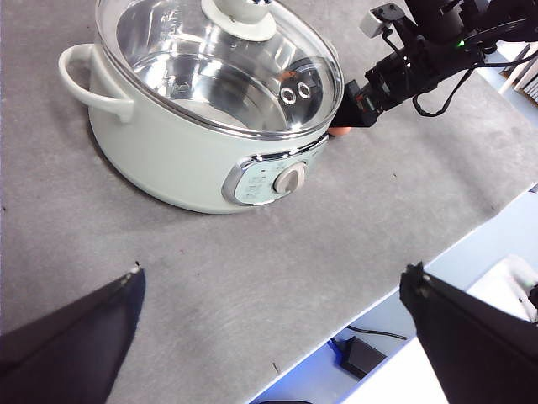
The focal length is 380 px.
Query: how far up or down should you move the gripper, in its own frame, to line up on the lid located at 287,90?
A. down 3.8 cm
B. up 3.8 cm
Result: B
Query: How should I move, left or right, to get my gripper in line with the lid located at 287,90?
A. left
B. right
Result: B
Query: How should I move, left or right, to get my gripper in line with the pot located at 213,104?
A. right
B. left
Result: B
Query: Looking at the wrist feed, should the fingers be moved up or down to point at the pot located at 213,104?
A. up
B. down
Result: A
